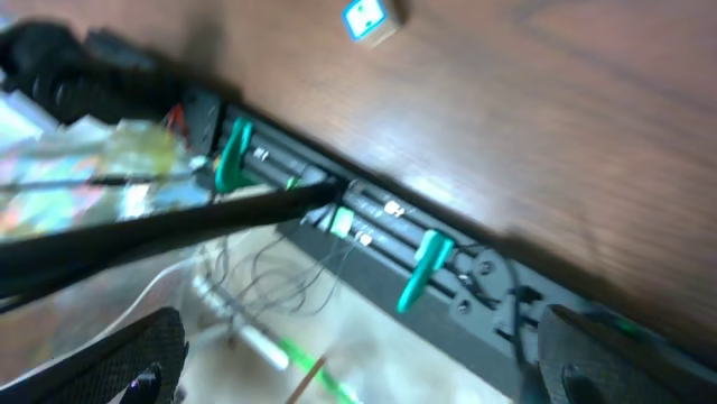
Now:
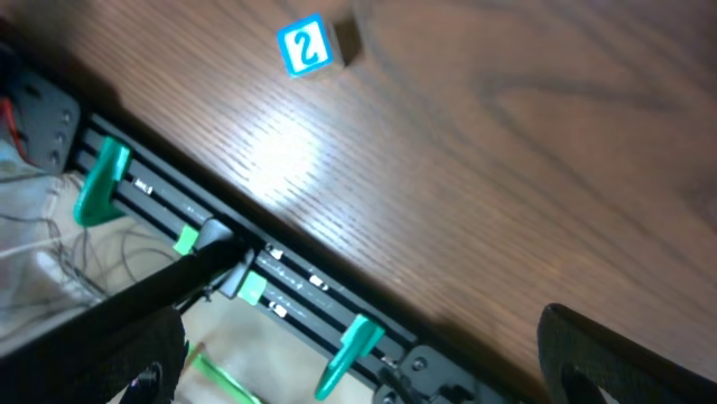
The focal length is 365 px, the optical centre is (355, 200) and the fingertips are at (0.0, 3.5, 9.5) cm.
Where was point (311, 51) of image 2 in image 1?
[368, 16]
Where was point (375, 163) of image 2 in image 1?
[433, 100]
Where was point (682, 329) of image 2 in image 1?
out of view
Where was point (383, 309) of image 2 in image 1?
[450, 223]
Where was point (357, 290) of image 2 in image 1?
[427, 209]
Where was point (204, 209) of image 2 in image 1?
[303, 161]
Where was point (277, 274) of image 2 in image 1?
[361, 205]
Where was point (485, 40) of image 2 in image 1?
out of view
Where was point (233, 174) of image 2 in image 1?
[324, 132]
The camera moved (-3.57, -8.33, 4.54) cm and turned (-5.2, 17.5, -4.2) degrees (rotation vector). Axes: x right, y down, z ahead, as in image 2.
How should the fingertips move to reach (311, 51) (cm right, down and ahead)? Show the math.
Match in image 1: (368, 16)
Lens distortion: small
Without the rotation = (368, 16) rotated by (5.2, -17.5, 4.2) degrees = (268, -37)
Parallax in y = -37 - 51 = -88 px
Pixels from centre = -37 - 200 = -237 px
Depth = (focal length * move down - pixels from centre * move ahead) / parallax = (365 * (-8.33) - (-237) * 4.54) / (-88) = (-3040.45 - (-1075.98)) / (-88) = -1964.47 / (-88) = 22.3 cm
Right of the camera = (x - centre x) * depth / focal length = (311 - 355) * 22.3 / 365 = -2.7 cm
Down from the camera = (y - centre y) * depth / focal length = (51 - 200) * 22.3 / 365 = -9.1 cm
Offset = (right, down, depth) - fingertips = (-2.7, -9.1, 22.3) - (0.0, 3.5, 9.5) = (-2.7, -12.6, 12.8) cm
Is that point where the fingertips would close? no
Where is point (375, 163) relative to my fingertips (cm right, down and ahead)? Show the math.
Match in image 1: (433, 100)
Lens distortion: small
Without the rotation = (433, 100) rotated by (5.2, -17.5, 4.2) degrees = (329, 68)
Parallax in y = 68 - 163 = -95 px
Pixels from centre = 68 - 200 = -132 px
Depth = (focal length * move down - pixels from centre * move ahead) / parallax = (365 * (-8.33) - (-132) * 4.54) / (-95) = (-3040.45 - (-599.28)) / (-95) = -2441.17 / (-95) = 25.7 cm
Right of the camera = (x - centre x) * depth / focal length = (375 - 355) * 25.7 / 365 = 1.4 cm
Down from the camera = (y - centre y) * depth / focal length = (163 - 200) * 25.7 / 365 = -2.6 cm
Offset = (right, down, depth) - fingertips = (1.4, -2.6, 25.7) - (0.0, 3.5, 9.5) = (1.4, -6.1, 16.2) cm
Is that point where the fingertips would close? no
